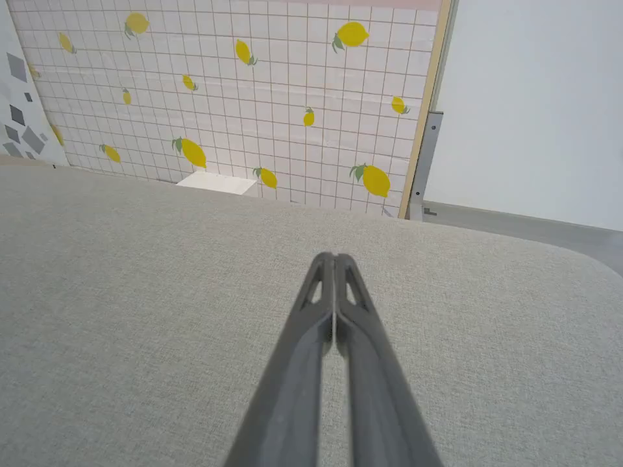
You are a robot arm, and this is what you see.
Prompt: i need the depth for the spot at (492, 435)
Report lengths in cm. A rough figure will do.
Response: Roughly 20 centimetres

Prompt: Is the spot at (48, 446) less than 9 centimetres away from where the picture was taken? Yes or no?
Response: No

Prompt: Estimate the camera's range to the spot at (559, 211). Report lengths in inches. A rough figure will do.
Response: Roughly 38 inches

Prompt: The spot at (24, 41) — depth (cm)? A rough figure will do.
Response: Roughly 97 centimetres

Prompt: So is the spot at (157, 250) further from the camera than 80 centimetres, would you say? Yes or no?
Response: No

